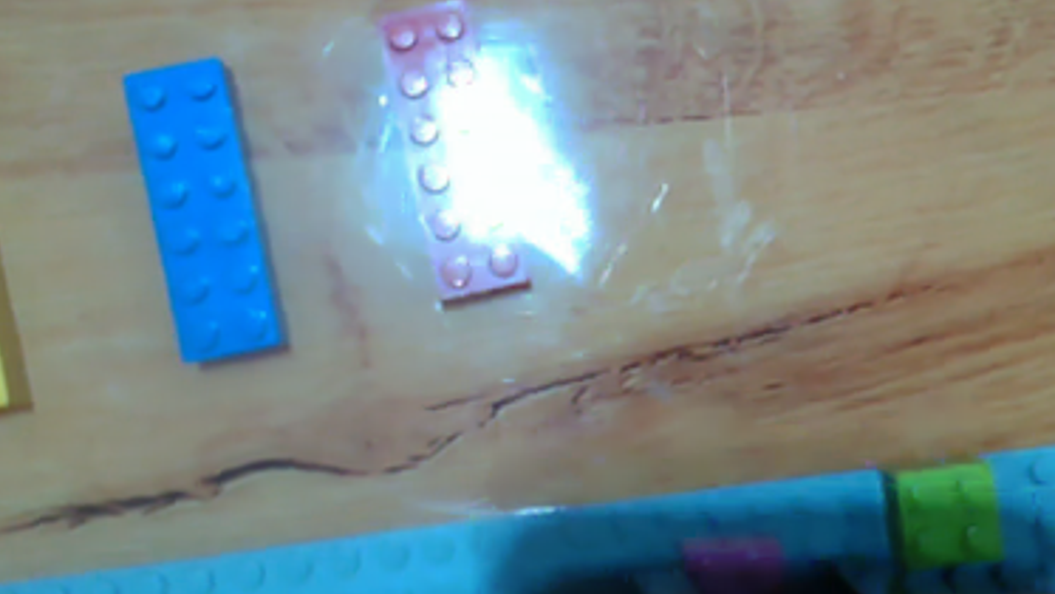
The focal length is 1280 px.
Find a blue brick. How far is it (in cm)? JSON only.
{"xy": [182, 97], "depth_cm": 21.0}
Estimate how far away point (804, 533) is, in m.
0.218
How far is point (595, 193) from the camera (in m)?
0.222
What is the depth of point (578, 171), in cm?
22.2
